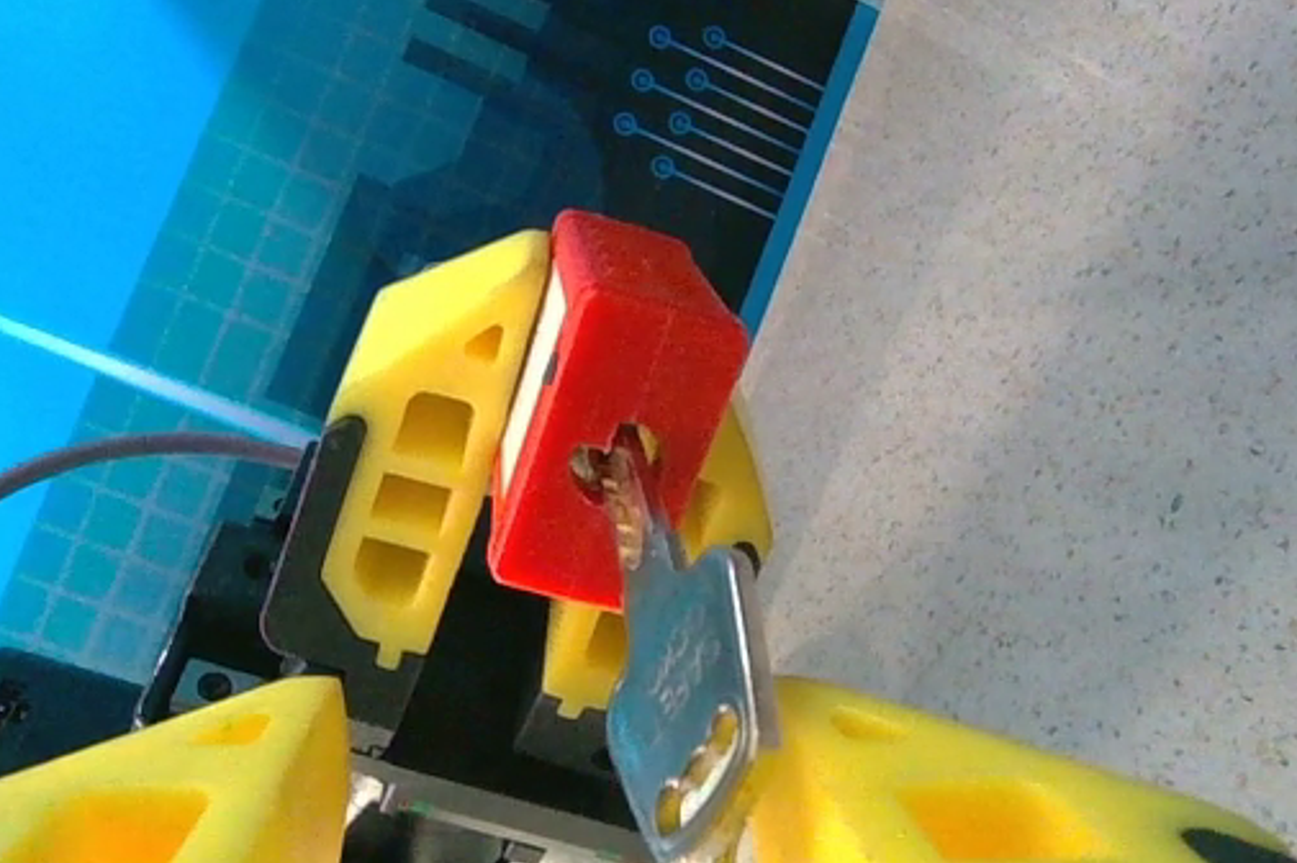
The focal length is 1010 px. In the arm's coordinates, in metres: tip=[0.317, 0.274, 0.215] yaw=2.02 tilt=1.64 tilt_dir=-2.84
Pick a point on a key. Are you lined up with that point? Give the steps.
Key: pixel (689, 681)
Where the gripper would land, going straight down: right of the image
Gap right in the image ≈ 0.016 m, after correcting for the viewing angle (in raw pixels, the point is left of the landing spot)
Gap up in the image ≈ -0.011 m
Image right, in the arm's axes = (cos(yaw), sin(yaw)) = (cos(2.02), sin(2.02)) = (-0.434, 0.901)
Image up, in the arm's axes = (-sin(yaw), cos(yaw)) = (-0.901, -0.434)
Move = gap right × image right + gap up × image up = 0.016 × (-0.434, 0.901) + (-0.011) × (-0.901, -0.434) = (0.003, 0.019) m
Target = tip + move = (0.317, 0.274) + (0.003, 0.019) = (0.320, 0.293) m
Length of the move = √(0.003² + 0.019²) = 0.019 m
Lined up (within 0.02 m)? 0.019 < 0.02, so yes
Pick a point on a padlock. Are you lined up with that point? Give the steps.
Padlock: pixel (609, 401)
Where the gripper would land, going straight down: right of the image
Gap right in the image ≈ 0.023 m, after correcting for the viewing angle (in raw pixels, the point is left of the landing spot)
Gap up in the image ≈ 0.029 m
Image right, in the arm's axes = (cos(yaw), sin(yaw)) = (cos(2.02), sin(2.02)) = (-0.434, 0.901)
Image up, in the arm's axes = (-sin(yaw), cos(yaw)) = (-0.901, -0.434)
Move = gap right × image right + gap up × image up = 0.023 × (-0.434, 0.901) + 0.029 × (-0.901, -0.434) = (-0.036, 0.008) m
Target = tip + move = (0.317, 0.274) + (-0.036, 0.008) = (0.281, 0.282) m
Length of the move = √((-0.036)² + 0.008²) = 0.037 m
Lined up (within 0.02 m)? 0.037 ≥ 0.02, so no
